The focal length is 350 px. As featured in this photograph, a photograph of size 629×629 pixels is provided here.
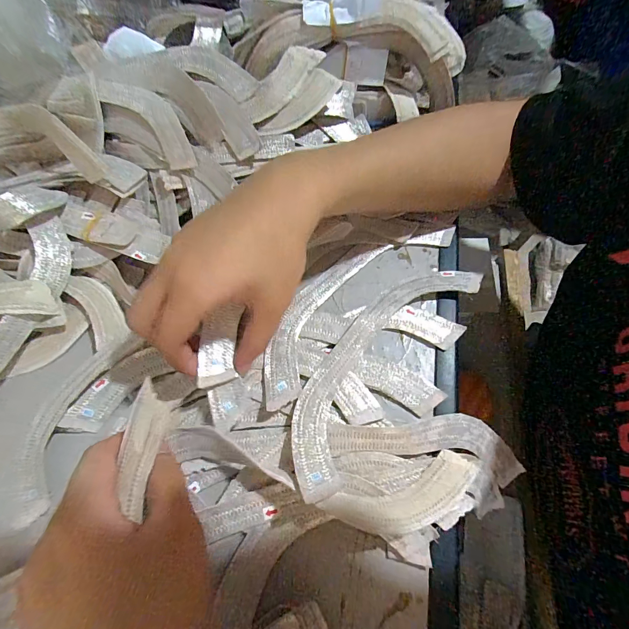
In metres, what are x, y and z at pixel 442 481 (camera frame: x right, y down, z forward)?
(0.083, 0.108, 0.227)

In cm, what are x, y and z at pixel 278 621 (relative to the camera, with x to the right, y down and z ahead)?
(-2.0, 17.1, 19.5)

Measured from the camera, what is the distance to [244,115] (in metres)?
0.313

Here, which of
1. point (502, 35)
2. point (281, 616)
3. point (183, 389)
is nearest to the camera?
point (281, 616)

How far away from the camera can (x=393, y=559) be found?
0.221 meters

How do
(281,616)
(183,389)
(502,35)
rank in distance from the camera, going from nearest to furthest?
(281,616), (183,389), (502,35)

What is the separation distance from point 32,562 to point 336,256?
0.267 meters

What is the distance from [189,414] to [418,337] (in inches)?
7.33

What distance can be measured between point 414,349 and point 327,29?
307 mm

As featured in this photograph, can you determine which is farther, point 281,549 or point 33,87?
point 33,87

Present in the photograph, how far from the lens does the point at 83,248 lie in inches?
11.68

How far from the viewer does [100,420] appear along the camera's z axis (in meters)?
0.258

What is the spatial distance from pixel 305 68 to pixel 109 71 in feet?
0.590

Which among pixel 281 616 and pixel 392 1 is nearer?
pixel 281 616

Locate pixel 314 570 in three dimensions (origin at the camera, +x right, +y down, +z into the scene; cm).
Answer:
(0.0, 15.8, 21.7)

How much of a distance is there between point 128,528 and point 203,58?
36.8 centimetres

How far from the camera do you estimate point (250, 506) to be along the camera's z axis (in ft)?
0.749

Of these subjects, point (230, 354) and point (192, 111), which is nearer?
point (230, 354)

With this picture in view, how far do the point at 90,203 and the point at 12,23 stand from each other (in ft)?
0.520

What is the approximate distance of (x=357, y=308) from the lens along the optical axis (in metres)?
0.295

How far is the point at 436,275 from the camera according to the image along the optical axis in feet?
1.009

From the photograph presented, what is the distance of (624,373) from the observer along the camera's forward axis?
0.243 m

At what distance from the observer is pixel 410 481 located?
229 millimetres
